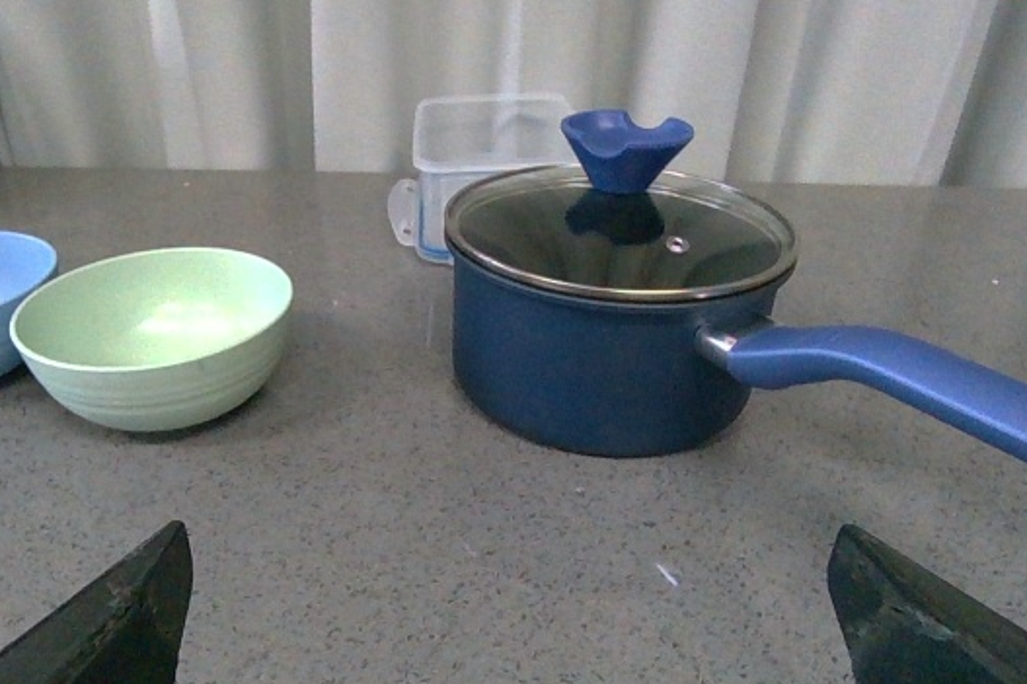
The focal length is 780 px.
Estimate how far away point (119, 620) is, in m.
0.080
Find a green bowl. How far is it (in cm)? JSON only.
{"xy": [154, 340], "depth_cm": 44.2}
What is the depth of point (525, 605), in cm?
29.1
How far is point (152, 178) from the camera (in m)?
0.752
